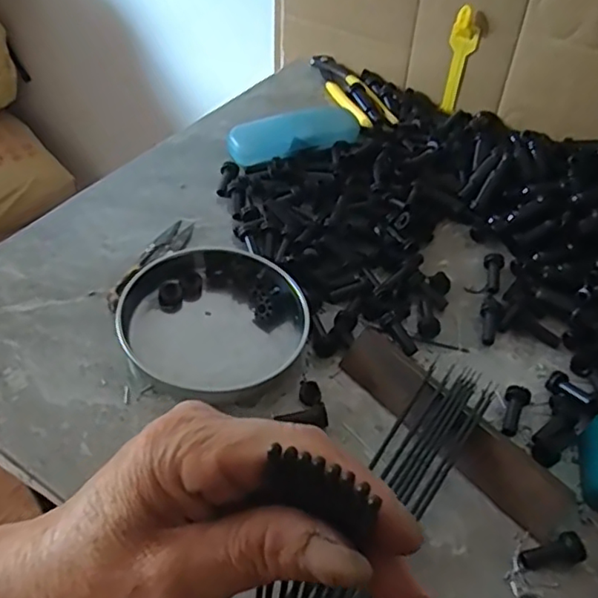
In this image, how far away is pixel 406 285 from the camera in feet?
1.700

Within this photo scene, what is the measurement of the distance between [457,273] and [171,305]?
0.863ft

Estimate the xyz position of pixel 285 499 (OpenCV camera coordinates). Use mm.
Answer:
(-4, 63, 186)

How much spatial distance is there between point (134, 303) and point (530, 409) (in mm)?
319

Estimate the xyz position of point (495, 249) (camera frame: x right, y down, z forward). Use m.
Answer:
(0.191, -0.048, 0.577)

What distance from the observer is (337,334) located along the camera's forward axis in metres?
0.472

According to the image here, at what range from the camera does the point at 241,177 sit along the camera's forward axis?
1.973 feet

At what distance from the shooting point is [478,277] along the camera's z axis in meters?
0.555

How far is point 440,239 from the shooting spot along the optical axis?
58.3 centimetres

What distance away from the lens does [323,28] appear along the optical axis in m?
0.806

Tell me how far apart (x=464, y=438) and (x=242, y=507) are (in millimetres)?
252

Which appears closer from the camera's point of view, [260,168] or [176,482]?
[176,482]

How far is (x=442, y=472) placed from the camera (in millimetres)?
389

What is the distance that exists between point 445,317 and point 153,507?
1.244ft

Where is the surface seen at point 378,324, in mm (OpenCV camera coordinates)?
(66, 21, 497)

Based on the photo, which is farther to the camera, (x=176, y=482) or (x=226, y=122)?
(x=226, y=122)

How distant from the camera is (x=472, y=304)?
0.526 meters

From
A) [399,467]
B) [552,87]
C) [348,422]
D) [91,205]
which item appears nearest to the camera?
[399,467]

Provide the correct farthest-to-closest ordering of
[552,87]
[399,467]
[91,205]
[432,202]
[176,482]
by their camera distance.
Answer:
[552,87] → [432,202] → [91,205] → [399,467] → [176,482]

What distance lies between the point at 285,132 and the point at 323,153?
4.7 centimetres

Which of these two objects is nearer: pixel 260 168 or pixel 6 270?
pixel 6 270

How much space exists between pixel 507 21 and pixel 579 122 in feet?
0.460

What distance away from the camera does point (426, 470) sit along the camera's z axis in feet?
1.280
